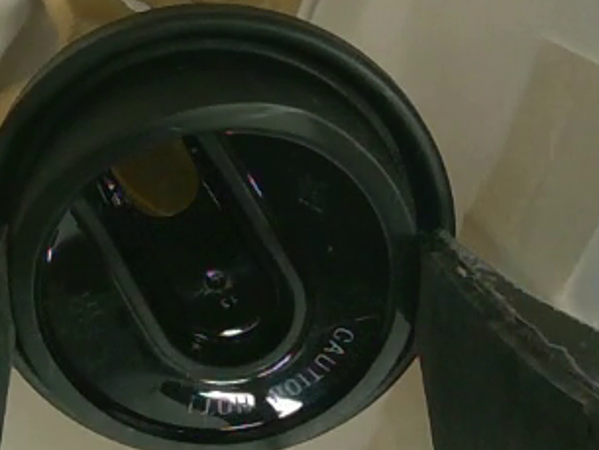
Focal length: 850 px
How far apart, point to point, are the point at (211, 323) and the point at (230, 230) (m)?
0.017 m.
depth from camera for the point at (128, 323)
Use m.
0.146 m.
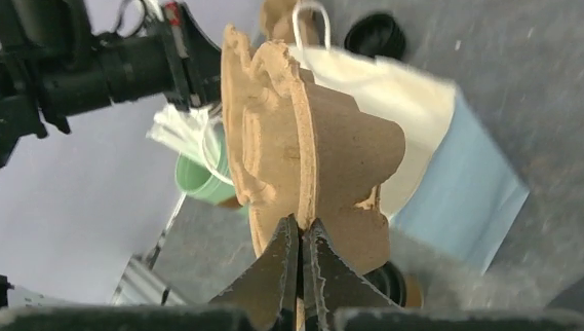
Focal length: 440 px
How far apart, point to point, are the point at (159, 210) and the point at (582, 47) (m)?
0.841 m.
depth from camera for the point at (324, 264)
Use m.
0.099 m.
